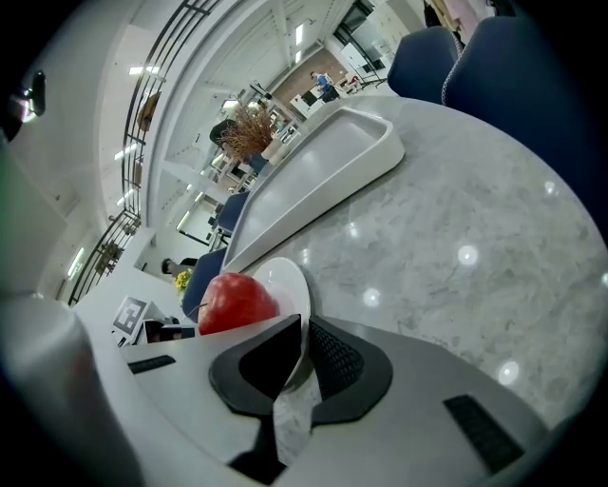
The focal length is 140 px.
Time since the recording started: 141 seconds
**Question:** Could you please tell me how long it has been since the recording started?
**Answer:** It has been 141 seconds since the recording started.

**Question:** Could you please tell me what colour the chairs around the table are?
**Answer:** Dark blue

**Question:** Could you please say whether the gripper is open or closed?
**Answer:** Nearly closed

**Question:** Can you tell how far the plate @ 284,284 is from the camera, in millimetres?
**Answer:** Close to 148 millimetres.

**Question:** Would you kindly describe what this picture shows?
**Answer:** A gripper reaches over a round marbled table holding a red apple, a white plate and a tray, with chairs and a bright indoor space behind.

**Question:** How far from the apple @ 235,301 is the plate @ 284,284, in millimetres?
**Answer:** Just about 52 millimetres.

